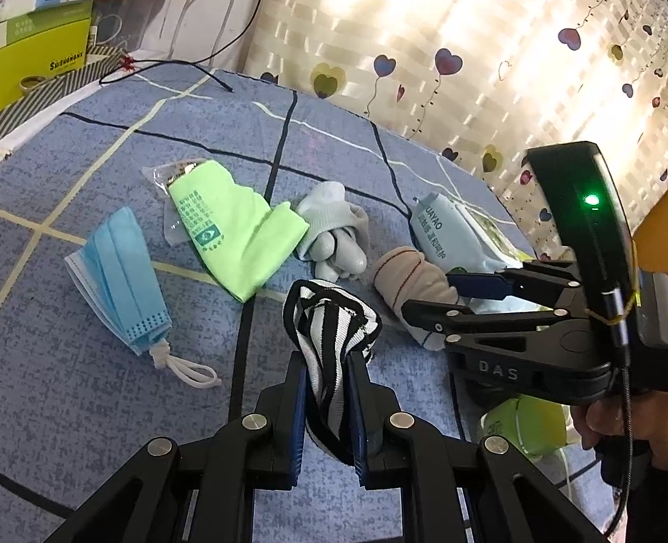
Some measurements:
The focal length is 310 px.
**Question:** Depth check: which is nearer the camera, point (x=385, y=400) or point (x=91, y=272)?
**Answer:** point (x=385, y=400)

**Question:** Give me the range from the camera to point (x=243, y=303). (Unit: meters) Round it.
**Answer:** 0.19 m

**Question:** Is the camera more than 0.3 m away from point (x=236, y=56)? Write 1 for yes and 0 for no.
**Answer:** 1

